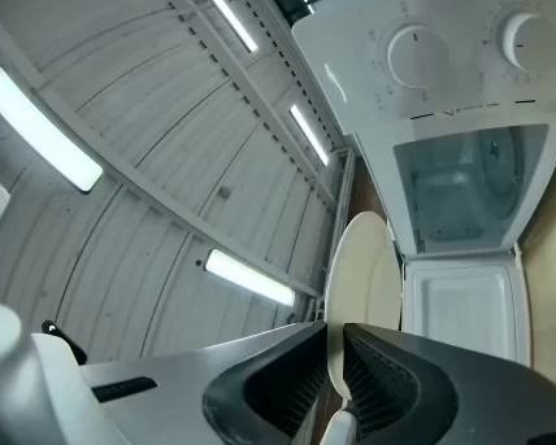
**distance camera the surface at (x=426, y=252)
Answer in centimetres. Return JSON.**
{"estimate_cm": 32}

**distance camera the surface at (x=304, y=397)
Answer in centimetres. Return JSON.**
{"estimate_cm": 8}

**distance camera the surface at (x=353, y=296)
Answer in centimetres. Return JSON.**
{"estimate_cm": 11}

**distance camera the surface at (x=418, y=354)
Answer in centimetres. Return JSON.**
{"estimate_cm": 5}

**distance camera the surface at (x=256, y=358)
Answer in centimetres. Return JSON.**
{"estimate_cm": 7}

**distance camera the surface at (x=253, y=345)
Answer in centimetres. Return JSON.**
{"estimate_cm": 8}

**Say whether the surface at (x=405, y=345) is located less than 13cm from the camera that shot this. Return JSON.**
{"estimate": true}

**what's the real distance the surface at (x=426, y=252) to the surface at (x=253, y=345)
Answer in centimetres. Return JSON.**
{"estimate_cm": 40}

